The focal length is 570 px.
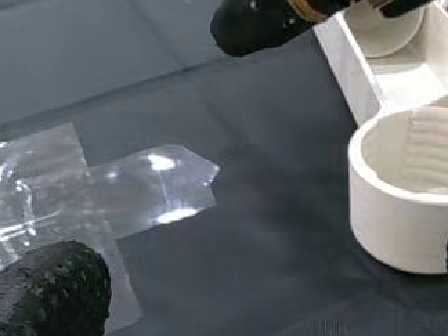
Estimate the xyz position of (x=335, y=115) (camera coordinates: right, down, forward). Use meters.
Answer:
(0.062, -0.028, 0.310)

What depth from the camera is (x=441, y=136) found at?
0.737 ft

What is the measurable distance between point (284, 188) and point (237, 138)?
0.052 meters

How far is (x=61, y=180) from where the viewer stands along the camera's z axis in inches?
11.42

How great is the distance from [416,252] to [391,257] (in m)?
0.011

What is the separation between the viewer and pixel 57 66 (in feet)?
1.318

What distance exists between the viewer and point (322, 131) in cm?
29.8

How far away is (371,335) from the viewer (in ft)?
0.623

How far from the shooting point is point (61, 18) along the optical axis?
1.544 feet

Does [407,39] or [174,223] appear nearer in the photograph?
[174,223]

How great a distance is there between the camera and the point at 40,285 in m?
0.078

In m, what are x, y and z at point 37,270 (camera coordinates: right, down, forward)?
(-0.027, 0.015, 0.081)

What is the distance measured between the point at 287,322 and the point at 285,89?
6.89 inches

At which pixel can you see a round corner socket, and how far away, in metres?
[436, 155], 0.228 metres

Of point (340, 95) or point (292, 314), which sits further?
point (340, 95)

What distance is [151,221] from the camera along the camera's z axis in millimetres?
255

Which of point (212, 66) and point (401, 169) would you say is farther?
point (212, 66)

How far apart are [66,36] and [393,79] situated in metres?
0.251
